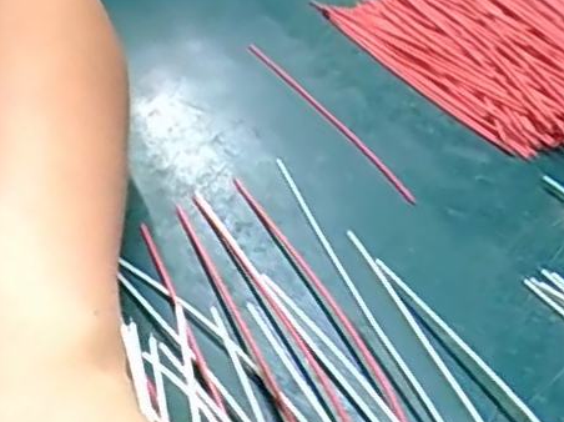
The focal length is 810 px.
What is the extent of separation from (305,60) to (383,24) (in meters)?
0.045

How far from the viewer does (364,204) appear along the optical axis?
0.953 feet

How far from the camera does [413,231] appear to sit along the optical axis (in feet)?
0.903

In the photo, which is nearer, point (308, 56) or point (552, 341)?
point (552, 341)

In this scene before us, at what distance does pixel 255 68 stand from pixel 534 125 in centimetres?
13.5

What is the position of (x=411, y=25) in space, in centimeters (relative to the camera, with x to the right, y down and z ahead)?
(6.1, -8.8, 38.0)

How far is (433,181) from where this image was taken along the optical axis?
29.6 cm

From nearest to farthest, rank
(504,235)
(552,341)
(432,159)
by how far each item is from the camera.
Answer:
(552,341) < (504,235) < (432,159)

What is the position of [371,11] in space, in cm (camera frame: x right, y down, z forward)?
(4.4, -9.8, 39.6)

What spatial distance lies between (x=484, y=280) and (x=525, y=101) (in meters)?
0.100

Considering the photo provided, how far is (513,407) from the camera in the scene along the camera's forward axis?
0.211m

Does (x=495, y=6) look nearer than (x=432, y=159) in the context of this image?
No

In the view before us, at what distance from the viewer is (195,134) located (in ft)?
1.145

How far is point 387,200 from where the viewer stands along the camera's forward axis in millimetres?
291

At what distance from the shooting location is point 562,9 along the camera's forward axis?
1.158 feet

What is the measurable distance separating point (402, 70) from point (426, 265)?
0.130 m

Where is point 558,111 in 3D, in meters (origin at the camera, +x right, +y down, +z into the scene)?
(0.109, -0.039, 0.312)

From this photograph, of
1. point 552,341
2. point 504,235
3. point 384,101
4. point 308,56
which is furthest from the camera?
point 308,56

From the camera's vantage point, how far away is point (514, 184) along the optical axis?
29.0 centimetres

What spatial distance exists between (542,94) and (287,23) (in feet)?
0.459

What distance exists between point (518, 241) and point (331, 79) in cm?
13.0

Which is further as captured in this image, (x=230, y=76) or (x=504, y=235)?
(x=230, y=76)

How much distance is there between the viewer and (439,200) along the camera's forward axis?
0.947 feet
